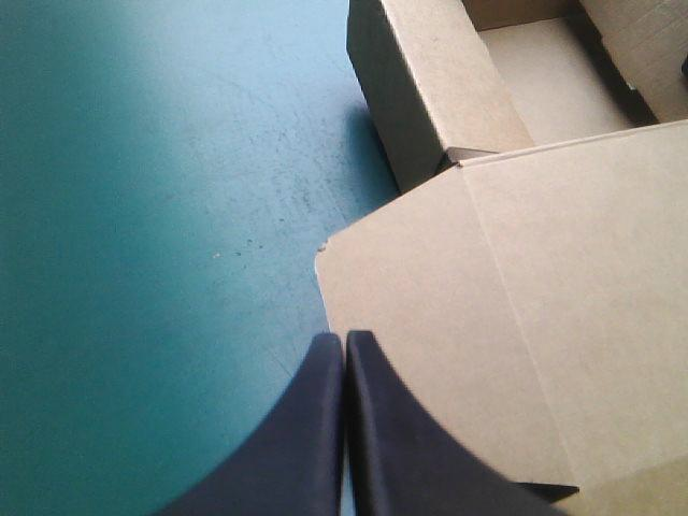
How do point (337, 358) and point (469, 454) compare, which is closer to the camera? Point (469, 454).
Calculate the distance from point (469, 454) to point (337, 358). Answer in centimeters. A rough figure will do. 4 centimetres.
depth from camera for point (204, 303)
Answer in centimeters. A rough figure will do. 37 centimetres.
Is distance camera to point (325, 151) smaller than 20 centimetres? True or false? False.
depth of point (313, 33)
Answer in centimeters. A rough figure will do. 55 centimetres.
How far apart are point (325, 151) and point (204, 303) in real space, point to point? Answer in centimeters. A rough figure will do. 17 centimetres.
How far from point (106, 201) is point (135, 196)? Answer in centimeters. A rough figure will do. 2 centimetres.
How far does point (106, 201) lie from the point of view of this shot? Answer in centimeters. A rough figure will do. 42 centimetres.
